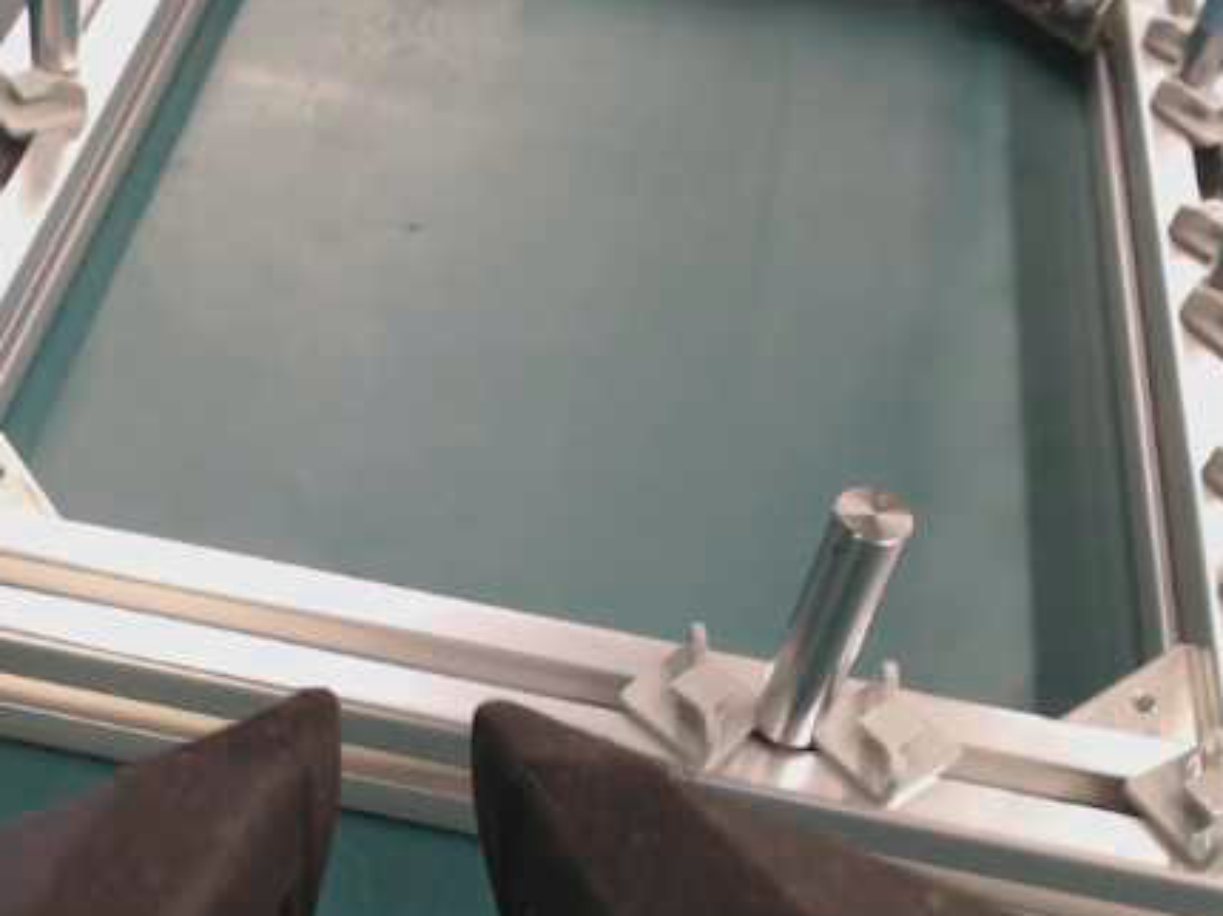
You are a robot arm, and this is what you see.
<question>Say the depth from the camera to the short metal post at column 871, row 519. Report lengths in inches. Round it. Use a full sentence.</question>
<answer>Relative to the camera, the short metal post at column 871, row 519 sits at a depth of 11 inches.</answer>
